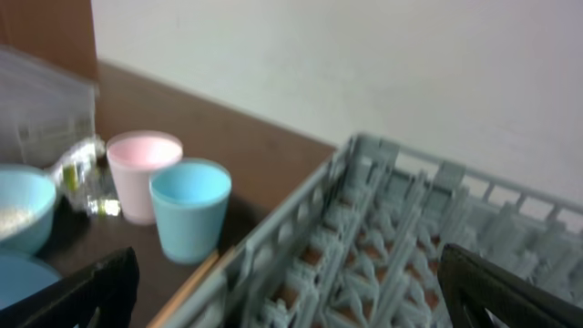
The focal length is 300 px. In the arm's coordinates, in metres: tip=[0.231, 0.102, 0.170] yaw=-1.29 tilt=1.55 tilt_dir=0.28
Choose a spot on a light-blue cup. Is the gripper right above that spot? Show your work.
Light-blue cup: at (191, 185)
Spot straight below the gripper: below the image
Error right in the image ≈ -0.091 m
Error up in the image ≈ 0.206 m
Image right, in the arm's axes = (cos(yaw), sin(yaw)) = (cos(-1.29), sin(-1.29)) = (0.277, -0.961)
Image up, in the arm's axes = (-sin(yaw), cos(yaw)) = (0.961, 0.277)
Move = error right · image right + error up · image up = -0.091 · (0.277, -0.961) + 0.206 · (0.961, 0.277) = (0.173, 0.145) m
New position = tip + move = (0.231, 0.102) + (0.173, 0.145) = (0.404, 0.247) m
Distance to move = √(0.173² + 0.145²) = 0.226 m
Lined up (within 0.02 m)? 0.226 ≥ 0.02, so no
